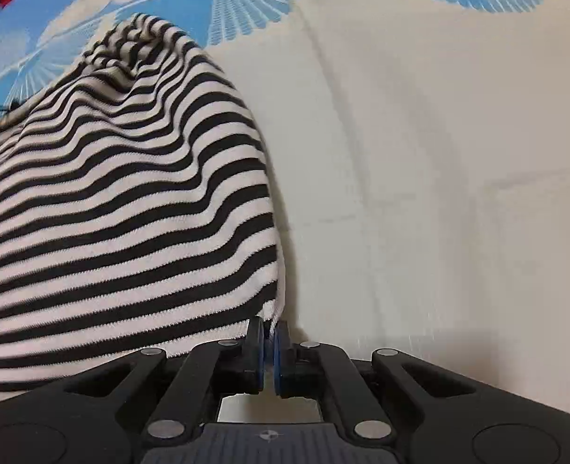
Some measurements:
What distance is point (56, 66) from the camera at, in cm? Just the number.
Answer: 33.0
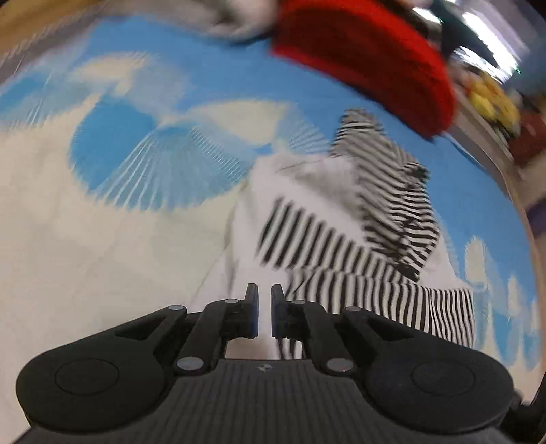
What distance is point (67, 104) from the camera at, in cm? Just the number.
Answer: 27.2
